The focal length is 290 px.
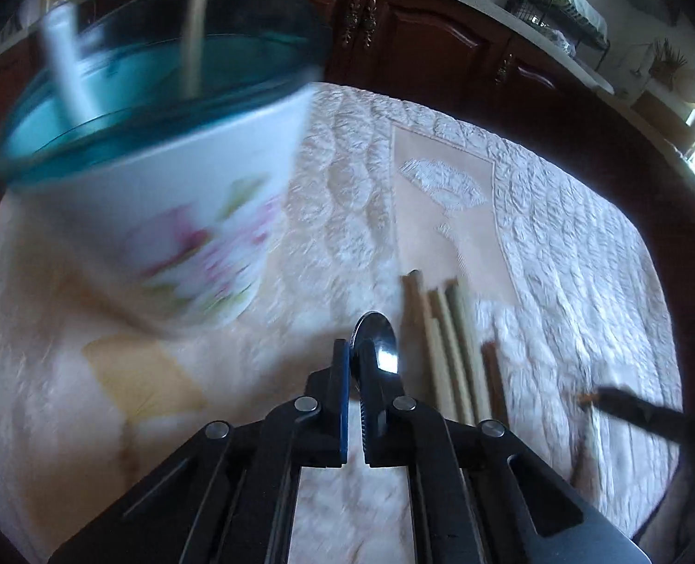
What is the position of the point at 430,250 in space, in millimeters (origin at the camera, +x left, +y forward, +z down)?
(-55, 186, -21)

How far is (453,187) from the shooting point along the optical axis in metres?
0.212

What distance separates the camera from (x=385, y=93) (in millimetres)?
664

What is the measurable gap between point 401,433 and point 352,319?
0.082 m

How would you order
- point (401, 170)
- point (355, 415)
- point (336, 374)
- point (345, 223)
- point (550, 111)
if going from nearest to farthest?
point (336, 374)
point (355, 415)
point (345, 223)
point (401, 170)
point (550, 111)

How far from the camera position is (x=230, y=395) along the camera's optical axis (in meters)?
0.114

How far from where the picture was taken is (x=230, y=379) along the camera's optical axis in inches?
4.65

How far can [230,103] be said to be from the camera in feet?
0.144

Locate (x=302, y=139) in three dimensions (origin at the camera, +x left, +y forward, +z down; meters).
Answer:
(0.033, 0.187, -0.104)

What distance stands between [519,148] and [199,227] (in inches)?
11.80

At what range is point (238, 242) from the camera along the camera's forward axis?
83mm

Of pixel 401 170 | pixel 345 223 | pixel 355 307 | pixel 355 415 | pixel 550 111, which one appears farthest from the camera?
pixel 550 111

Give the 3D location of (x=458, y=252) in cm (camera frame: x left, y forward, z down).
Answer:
(-7.8, 19.2, -2.1)

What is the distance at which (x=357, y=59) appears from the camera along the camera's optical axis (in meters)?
0.577

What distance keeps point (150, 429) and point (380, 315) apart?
0.405 ft

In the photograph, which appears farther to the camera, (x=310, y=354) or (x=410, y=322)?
(x=410, y=322)

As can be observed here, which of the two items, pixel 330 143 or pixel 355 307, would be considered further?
pixel 330 143

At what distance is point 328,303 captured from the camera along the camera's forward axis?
0.151m

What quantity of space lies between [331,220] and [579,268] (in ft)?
0.878

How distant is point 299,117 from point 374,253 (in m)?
0.114

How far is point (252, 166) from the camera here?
0.201 feet

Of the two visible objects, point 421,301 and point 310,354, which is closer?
point 310,354

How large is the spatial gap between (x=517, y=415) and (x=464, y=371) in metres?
0.050
